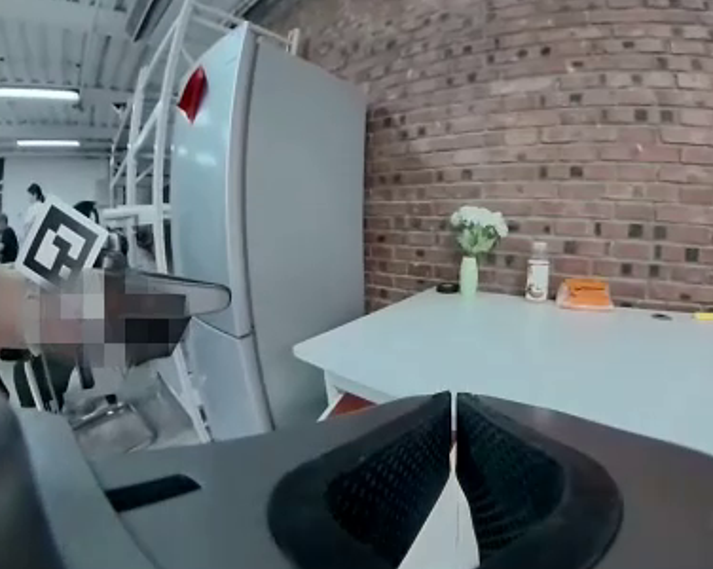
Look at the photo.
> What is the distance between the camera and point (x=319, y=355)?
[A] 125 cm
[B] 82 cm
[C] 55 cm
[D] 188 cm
[C] 55 cm
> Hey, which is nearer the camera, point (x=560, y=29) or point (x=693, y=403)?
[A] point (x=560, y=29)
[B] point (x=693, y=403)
[B] point (x=693, y=403)
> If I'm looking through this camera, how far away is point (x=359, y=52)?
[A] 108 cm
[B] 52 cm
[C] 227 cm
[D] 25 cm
[A] 108 cm
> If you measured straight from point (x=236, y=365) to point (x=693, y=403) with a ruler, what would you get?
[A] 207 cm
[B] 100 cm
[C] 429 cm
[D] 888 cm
[B] 100 cm
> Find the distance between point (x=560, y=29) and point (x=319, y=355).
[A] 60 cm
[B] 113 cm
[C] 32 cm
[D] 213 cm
[B] 113 cm
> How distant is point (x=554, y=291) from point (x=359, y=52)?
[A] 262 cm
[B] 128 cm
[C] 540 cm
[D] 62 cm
[B] 128 cm
